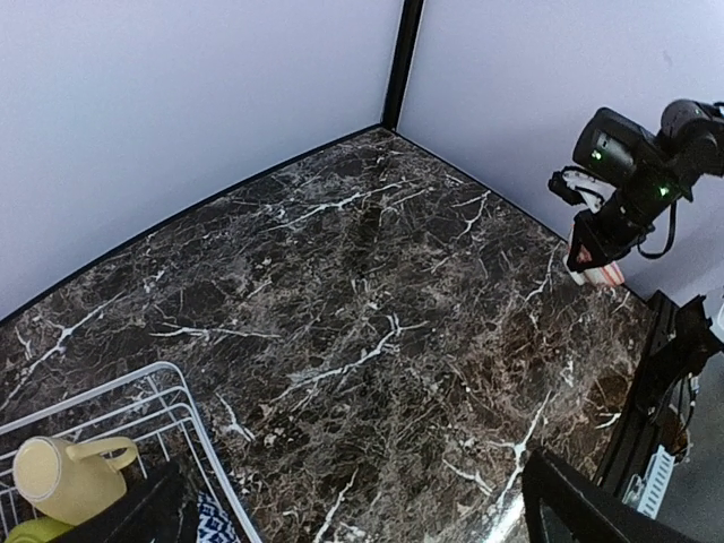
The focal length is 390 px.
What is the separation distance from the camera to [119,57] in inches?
14.86

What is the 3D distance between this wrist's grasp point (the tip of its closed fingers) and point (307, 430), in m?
0.332

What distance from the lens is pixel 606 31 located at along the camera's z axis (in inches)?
18.37

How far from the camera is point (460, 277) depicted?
0.573 m

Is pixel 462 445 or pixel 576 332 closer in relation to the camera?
pixel 462 445

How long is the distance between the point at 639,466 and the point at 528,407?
0.199m

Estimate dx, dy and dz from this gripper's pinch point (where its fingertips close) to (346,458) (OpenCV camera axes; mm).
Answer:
(-9, 144, 291)

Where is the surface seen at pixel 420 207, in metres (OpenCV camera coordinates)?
(0.119, -0.115, 0.670)

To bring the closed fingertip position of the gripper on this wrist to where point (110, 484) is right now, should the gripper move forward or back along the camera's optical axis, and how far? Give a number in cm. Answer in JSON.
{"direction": "forward", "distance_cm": 18.3}

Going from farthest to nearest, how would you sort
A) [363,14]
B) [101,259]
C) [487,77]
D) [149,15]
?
[487,77], [363,14], [101,259], [149,15]

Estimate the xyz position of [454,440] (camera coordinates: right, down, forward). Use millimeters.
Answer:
(116, 192, 407)

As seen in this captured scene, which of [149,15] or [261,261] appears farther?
[261,261]

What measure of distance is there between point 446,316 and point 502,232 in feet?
0.763

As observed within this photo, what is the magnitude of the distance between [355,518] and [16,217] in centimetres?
56.0

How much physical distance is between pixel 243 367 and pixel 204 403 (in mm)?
65

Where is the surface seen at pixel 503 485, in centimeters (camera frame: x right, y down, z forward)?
(17.2, 24.1, 37.2)

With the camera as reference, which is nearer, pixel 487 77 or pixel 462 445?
pixel 462 445

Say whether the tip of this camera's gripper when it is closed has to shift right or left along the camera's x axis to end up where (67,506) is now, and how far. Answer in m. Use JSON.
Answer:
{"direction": "left", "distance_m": 0.237}

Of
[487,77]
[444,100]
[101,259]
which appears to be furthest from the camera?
[444,100]

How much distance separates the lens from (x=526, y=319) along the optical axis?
533 millimetres

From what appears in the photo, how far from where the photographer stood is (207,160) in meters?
0.599

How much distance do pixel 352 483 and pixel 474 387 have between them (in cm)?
19.3

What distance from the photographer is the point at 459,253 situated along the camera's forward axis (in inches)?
23.81

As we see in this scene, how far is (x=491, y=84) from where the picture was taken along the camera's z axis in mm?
687

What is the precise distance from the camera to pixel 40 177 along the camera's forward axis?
0.384m

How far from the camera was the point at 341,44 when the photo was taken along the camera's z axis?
25.53 inches

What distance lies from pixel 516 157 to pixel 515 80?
16.3cm
